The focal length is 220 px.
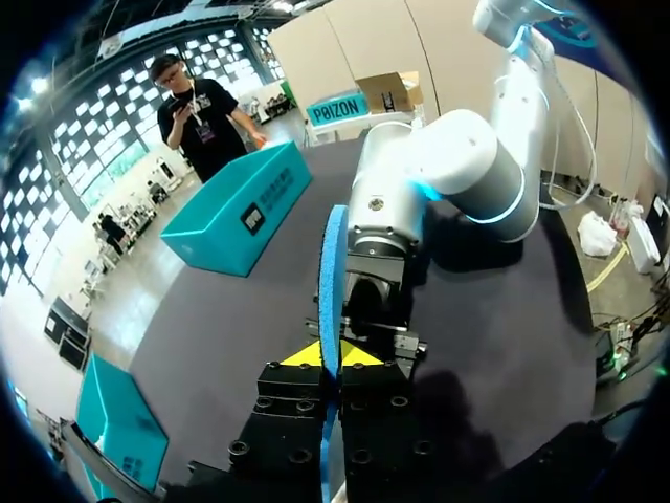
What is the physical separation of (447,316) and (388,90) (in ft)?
4.191

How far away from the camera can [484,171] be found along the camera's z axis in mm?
152

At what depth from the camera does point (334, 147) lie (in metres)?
0.786

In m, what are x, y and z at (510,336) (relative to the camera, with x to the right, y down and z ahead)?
(0.224, 0.101, 0.199)

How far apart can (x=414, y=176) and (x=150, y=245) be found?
210.11 inches

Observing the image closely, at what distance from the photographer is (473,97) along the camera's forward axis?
1163mm

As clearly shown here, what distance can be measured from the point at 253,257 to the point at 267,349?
0.709 ft

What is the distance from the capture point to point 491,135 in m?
0.141

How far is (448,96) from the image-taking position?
1.304m

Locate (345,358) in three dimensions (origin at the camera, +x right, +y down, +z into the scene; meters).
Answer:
(0.006, 0.049, 0.098)

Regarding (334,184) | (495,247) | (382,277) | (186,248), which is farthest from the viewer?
(334,184)

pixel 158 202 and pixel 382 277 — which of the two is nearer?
pixel 382 277

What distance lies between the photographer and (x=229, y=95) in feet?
3.326

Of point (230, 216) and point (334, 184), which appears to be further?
point (334, 184)

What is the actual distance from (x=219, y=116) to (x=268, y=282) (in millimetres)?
1254

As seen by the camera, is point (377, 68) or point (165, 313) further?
point (377, 68)

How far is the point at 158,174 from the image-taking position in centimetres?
534.5

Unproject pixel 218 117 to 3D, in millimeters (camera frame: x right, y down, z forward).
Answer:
(-707, -857, 1031)

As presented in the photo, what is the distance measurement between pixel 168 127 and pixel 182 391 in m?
1.348

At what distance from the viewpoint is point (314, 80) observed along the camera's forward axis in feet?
5.815

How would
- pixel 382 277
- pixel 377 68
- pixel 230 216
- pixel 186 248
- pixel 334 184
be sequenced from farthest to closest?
pixel 377 68
pixel 334 184
pixel 186 248
pixel 230 216
pixel 382 277

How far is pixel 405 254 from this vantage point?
0.734 feet

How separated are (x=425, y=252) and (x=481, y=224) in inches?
4.79
